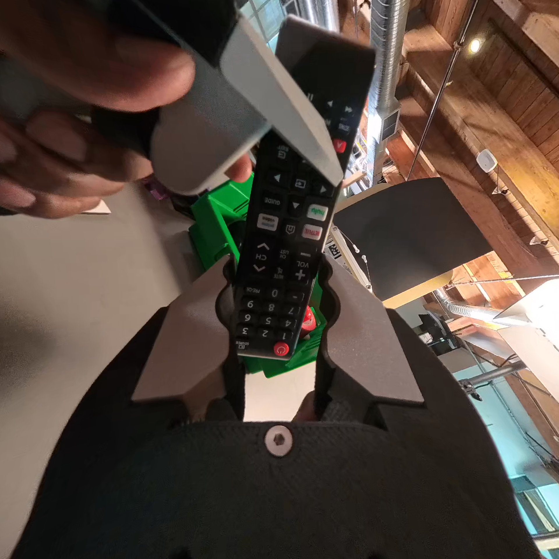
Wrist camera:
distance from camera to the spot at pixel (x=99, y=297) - 0.150m.
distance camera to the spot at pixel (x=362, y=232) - 0.666m.
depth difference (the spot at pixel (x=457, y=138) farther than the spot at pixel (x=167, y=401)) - 3.657m.
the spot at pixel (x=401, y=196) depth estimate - 0.691m.
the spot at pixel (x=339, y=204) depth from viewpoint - 0.696m.
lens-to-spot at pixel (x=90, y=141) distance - 0.092m.
